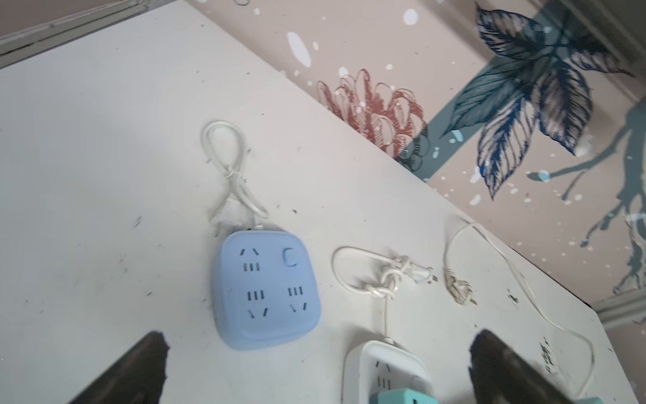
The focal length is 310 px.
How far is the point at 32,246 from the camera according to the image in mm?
234

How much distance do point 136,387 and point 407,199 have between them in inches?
20.92

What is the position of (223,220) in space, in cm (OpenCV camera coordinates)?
(-10.4, 1.7, 32.2)

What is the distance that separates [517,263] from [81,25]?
2.893 ft

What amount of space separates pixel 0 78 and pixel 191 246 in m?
0.233

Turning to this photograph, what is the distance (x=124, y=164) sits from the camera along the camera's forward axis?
12.01 inches

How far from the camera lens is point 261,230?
32.7 centimetres

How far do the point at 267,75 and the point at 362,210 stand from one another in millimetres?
274

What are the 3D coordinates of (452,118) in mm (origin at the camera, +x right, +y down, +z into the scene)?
(248, -152, 585)

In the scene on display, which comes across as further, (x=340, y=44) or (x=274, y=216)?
(x=340, y=44)

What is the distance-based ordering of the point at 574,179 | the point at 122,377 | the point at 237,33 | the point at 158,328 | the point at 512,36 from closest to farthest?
1. the point at 122,377
2. the point at 158,328
3. the point at 512,36
4. the point at 237,33
5. the point at 574,179

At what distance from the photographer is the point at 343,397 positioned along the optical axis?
1.019 ft

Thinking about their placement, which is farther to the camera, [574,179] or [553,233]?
[553,233]

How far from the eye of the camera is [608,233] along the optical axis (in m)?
0.684

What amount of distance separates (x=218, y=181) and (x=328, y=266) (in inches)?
6.39

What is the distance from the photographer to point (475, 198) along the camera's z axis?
0.688m

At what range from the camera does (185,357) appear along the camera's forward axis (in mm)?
258

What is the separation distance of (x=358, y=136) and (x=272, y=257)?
34.7cm

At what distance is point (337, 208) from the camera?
452mm

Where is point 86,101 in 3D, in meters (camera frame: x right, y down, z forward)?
(-0.251, -0.100, 0.314)

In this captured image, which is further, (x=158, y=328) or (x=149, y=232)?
(x=149, y=232)

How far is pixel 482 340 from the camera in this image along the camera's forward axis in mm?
94

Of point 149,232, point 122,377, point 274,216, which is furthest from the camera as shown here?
point 274,216
